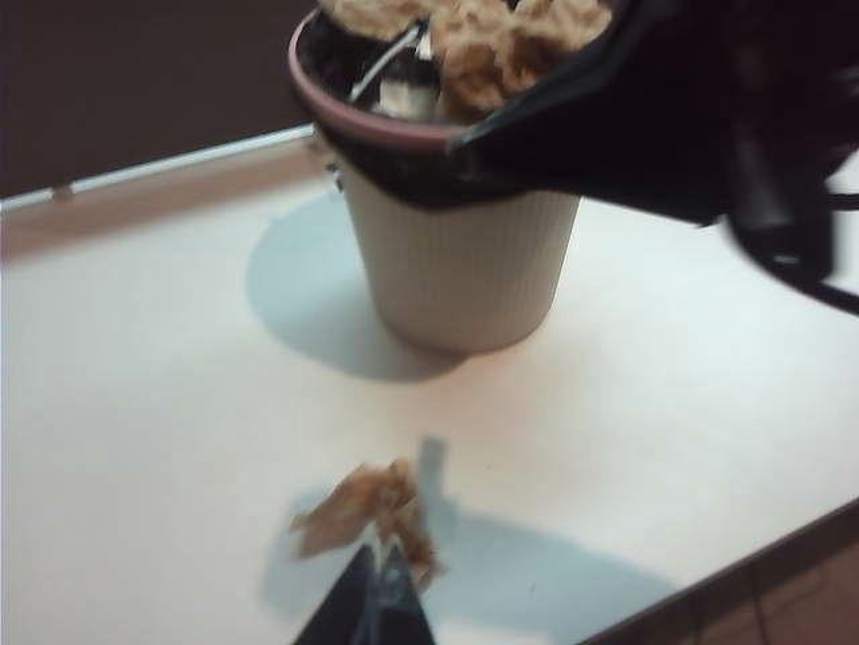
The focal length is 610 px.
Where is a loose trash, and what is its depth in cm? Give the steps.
Pixel: (364, 504)
Edge pixels: (297, 550), (425, 518)
Apparent size = sqrt((425 - 297)^2 + (550 - 518)^2) = 132 px
Actual size: about 10.0 cm
Distance from the camera = focal length * actual size / apparent size = 610 * 10.0 / 132 = 46.2 cm
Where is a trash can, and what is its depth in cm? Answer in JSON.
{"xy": [457, 269], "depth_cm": 47.9}
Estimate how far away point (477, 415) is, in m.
0.54
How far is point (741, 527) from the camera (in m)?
0.47
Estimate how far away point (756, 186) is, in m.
0.16
